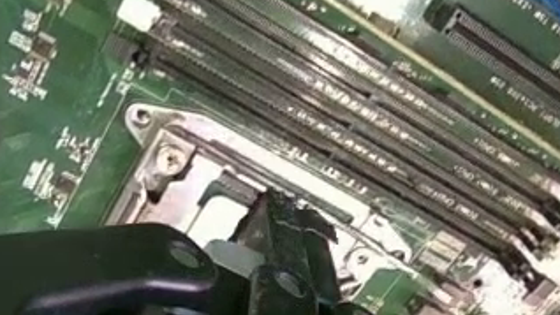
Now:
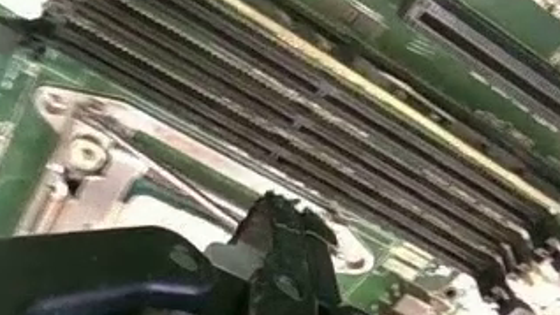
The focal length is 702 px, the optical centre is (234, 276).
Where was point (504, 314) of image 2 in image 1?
[531, 290]
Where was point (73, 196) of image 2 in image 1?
[153, 202]
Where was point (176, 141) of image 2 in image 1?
[246, 149]
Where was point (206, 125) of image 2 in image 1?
[275, 131]
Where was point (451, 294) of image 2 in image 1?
[478, 284]
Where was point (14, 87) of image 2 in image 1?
[106, 104]
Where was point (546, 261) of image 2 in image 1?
out of view
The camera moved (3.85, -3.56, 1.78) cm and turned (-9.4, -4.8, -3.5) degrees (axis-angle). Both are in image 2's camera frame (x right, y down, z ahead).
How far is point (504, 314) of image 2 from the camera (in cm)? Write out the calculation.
In image 1: (531, 290)
Lens distortion: small
Corrected for the turn = (531, 290) rotated by (9.4, 4.8, 3.5) degrees = (608, 193)
Parallax in y = 193 − 314 = -121 px
Pixels from centre = 193 − 276 = -83 px
Depth = (focal length × move down − pixels from centre × move ahead) ÷ parallax = (702 × (-3.56) − (-83) × 1.78) ÷ (-121) = (-2499.12 − (-147.74)) ÷ (-121) = -2351.38 ÷ (-121) = 19.4 cm
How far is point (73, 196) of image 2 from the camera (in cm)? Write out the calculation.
In image 1: (153, 202)
Lens distortion: small
Corrected for the turn = (153, 202) rotated by (9.4, 4.8, 3.5) degrees = (219, 80)
Parallax in x = 219 − 73 = 146 px
Pixels from centre = 219 − 234 = -15 px
Depth = (focal length × move right − pixels from centre × move ahead) ÷ parallax = (702 × 3.85 − (-15) × 1.78) ÷ 146 = (2702.7 − (-26.7)) ÷ 146 = 2729.4 ÷ 146 = 18.7 cm
